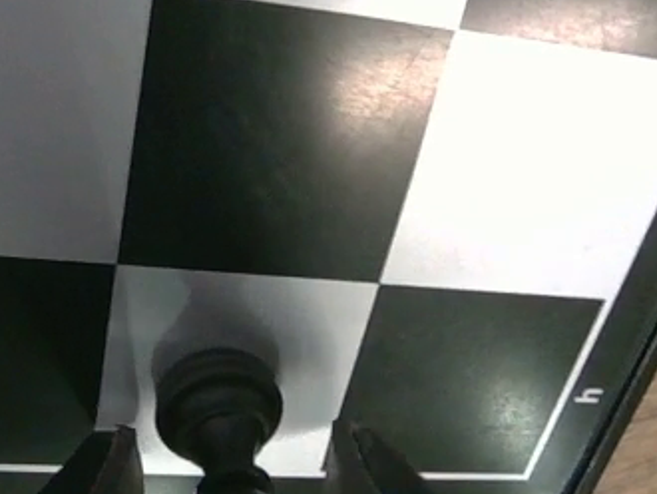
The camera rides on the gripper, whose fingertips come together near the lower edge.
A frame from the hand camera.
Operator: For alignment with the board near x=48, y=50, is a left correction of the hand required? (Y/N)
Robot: Y
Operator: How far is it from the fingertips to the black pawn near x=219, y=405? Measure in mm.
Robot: ~10 millimetres
